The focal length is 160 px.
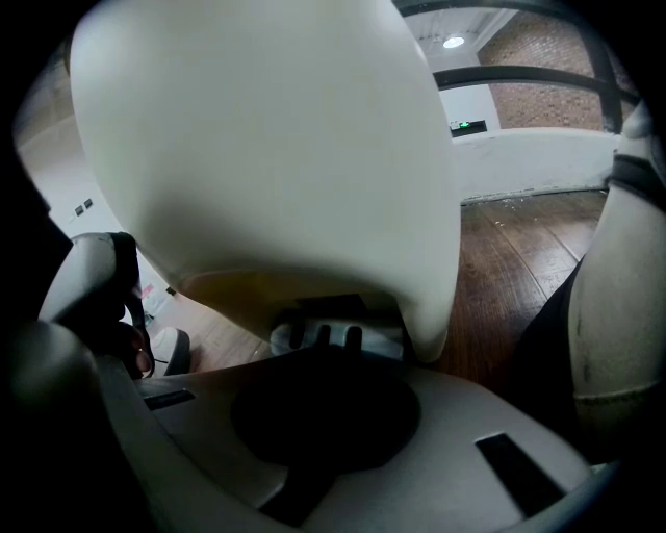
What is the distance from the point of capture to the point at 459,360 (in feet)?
0.269

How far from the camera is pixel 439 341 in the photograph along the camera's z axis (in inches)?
3.51

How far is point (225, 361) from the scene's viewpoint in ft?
0.620

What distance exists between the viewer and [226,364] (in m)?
0.183

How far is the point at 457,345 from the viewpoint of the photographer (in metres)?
0.090

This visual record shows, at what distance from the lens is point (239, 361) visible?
18.0 cm

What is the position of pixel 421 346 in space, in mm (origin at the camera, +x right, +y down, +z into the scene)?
(60, 55, 91)

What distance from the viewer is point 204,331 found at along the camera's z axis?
0.284 meters

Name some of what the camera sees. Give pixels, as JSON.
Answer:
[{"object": "grey foot pedal", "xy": [333, 336]}]

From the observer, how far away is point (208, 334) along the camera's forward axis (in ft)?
0.875
